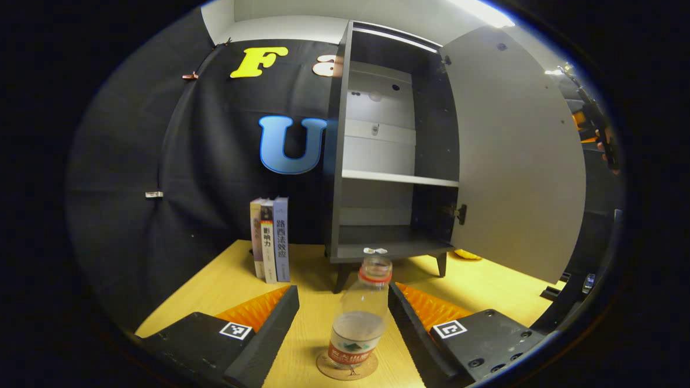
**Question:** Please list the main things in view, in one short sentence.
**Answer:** The photo shows a cabinet, a bottle, some books, a table, decorative letters and two gripper fingers.

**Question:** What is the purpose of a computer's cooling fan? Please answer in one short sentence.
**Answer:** A cooling fan moves air through the computer to carry heat away from its components.

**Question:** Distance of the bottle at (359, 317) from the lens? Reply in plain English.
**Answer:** It's 15.1 centimetres away.

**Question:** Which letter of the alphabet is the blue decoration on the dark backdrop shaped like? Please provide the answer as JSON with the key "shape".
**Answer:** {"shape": "U"}

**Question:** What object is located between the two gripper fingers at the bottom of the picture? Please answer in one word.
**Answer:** Bottle

